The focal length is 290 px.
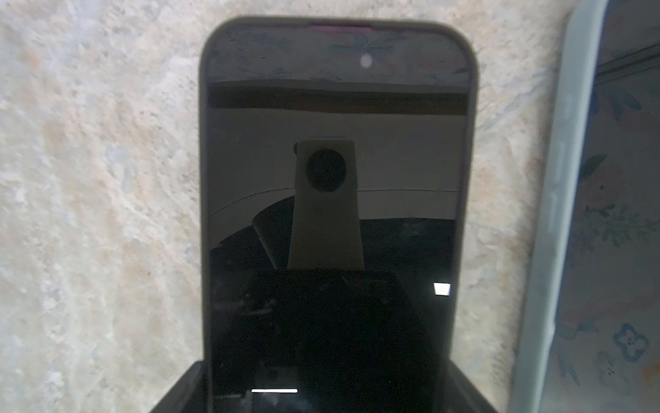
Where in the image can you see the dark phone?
(337, 167)

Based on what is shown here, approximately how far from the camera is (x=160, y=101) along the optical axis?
0.090 m

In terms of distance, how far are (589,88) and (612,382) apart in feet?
0.289

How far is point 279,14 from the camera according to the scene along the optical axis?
3.50 inches

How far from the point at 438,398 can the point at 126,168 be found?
0.391 feet

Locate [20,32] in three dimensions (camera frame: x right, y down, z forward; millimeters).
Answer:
(-95, -50, 87)

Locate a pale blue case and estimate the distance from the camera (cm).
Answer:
(563, 177), 8.6 cm

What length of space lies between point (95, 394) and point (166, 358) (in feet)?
0.094

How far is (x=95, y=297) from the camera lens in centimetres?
9.4

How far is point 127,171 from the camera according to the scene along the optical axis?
0.299 ft

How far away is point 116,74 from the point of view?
8.9cm

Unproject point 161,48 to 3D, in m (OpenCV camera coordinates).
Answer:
(-0.052, -0.046, 0.089)

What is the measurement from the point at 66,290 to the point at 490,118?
0.485ft

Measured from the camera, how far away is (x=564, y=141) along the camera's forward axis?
8.6 centimetres

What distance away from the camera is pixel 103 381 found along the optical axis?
9.7 centimetres

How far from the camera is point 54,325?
0.095m
